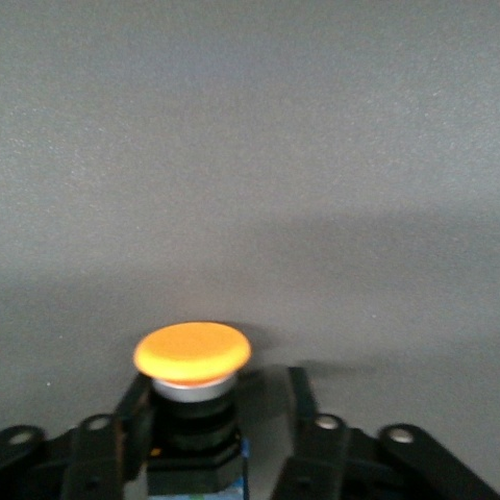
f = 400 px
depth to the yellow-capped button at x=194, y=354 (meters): 0.133
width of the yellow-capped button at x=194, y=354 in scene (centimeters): 4.0
